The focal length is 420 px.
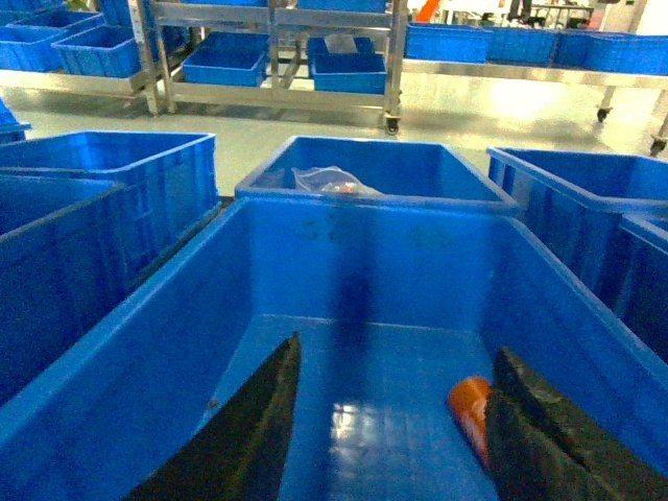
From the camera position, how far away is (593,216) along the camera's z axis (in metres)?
0.524

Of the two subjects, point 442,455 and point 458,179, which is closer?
point 442,455

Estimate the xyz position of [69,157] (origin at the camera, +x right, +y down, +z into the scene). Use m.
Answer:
(-0.583, -0.222, 0.893)

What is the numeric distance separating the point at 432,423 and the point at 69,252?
1.322 feet

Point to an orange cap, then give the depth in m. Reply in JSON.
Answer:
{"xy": [473, 409], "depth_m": 0.365}

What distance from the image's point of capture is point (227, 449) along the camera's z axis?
66 millimetres

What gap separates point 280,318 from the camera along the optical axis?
1.762ft

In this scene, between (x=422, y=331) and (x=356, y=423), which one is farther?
(x=422, y=331)

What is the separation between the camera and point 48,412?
0.185 meters

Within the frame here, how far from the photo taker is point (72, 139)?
0.892 metres

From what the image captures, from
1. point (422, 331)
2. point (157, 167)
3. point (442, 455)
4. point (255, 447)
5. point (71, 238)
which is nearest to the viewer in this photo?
point (255, 447)

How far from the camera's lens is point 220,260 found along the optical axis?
405mm

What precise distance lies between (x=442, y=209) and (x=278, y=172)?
322 mm

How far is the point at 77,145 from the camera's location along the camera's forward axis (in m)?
0.909

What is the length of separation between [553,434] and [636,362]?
216 mm

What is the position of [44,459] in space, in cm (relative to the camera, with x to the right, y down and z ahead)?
(-13.1, 8.8, 18.4)

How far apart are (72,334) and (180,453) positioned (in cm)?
46.0

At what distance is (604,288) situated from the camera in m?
0.529
